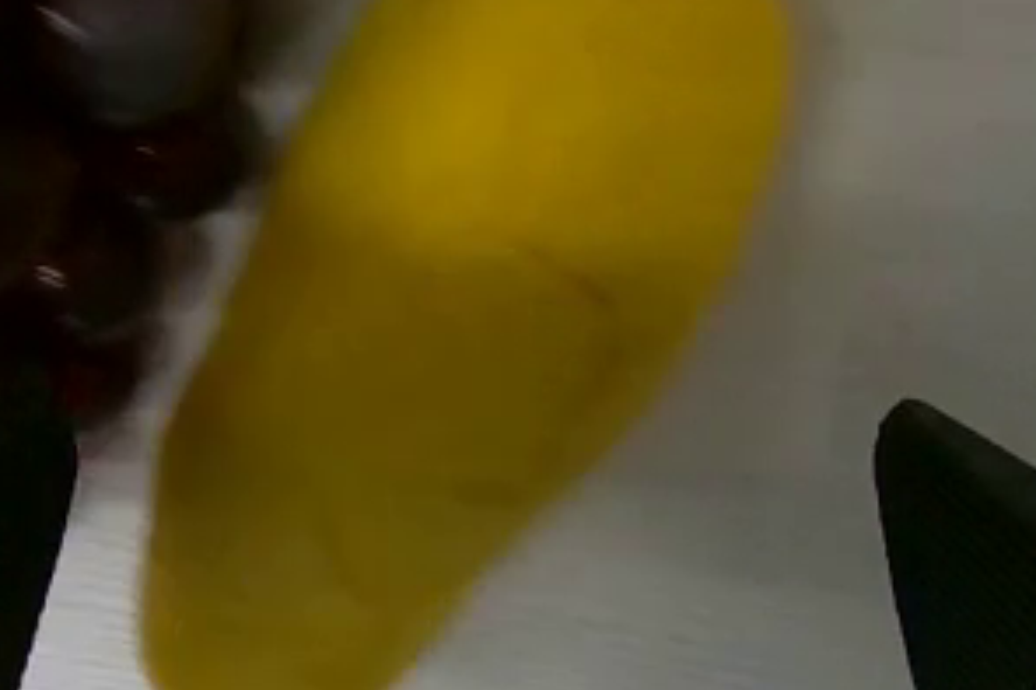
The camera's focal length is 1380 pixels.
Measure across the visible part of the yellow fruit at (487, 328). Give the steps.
Real size ≈ 4.4 cm
Edge pixels: (270, 200), (635, 416)
Size in pixels = √((635 − 270)² + (416 − 200)²) = 424 px
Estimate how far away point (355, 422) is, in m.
0.138
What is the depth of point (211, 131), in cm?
14.5
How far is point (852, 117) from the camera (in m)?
0.149
